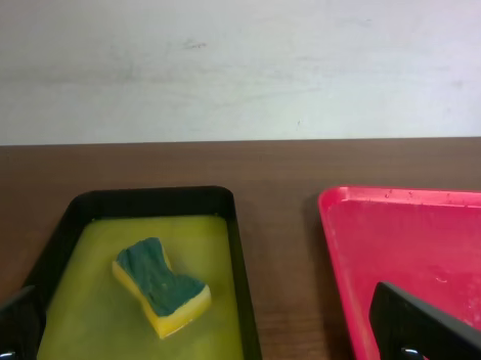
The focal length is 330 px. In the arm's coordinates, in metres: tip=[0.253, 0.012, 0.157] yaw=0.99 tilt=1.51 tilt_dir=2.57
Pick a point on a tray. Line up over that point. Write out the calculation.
Tray: at (441, 241)
Going straight down, the gripper lands: below the image
Offset right in the image ≈ 0.251 m
Offset up in the image ≈ 0.220 m
Image right, in the arm's axes = (cos(yaw), sin(yaw)) = (cos(0.99), sin(0.99)) = (0.549, 0.836)
Image up, in the arm's axes = (-sin(yaw), cos(yaw)) = (-0.836, 0.549)
Move = offset right · image right + offset up · image up = 0.251 · (0.549, 0.836) + 0.220 · (-0.836, 0.549) = (-0.046, 0.331) m
New position = tip + move = (0.253, 0.012) + (-0.046, 0.331) = (0.207, 0.343) m
Length of the move = √((-0.046)² + 0.331²) = 0.334 m
Lined up to begin with (within 0.02 m)? 0.334 ≥ 0.02, so no
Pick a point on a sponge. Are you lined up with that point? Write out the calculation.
Sponge: at (173, 296)
Going straight down, the gripper lands: below the image
Offset right in the image ≈ -0.033 m
Offset up in the image ≈ 0.125 m
Image right, in the arm's axes = (cos(yaw), sin(yaw)) = (cos(0.99), sin(0.99)) = (0.549, 0.836)
Image up, in the arm's axes = (-sin(yaw), cos(yaw)) = (-0.836, 0.549)
Move = offset right · image right + offset up · image up = -0.033 · (0.549, 0.836) + 0.125 · (-0.836, 0.549) = (-0.123, 0.041) m
New position = tip + move = (0.253, 0.012) + (-0.123, 0.041) = (0.130, 0.053) m
Length of the move = √((-0.123)² + 0.041²) = 0.130 m
Lined up (within 0.02 m)? 0.130 ≥ 0.02, so no
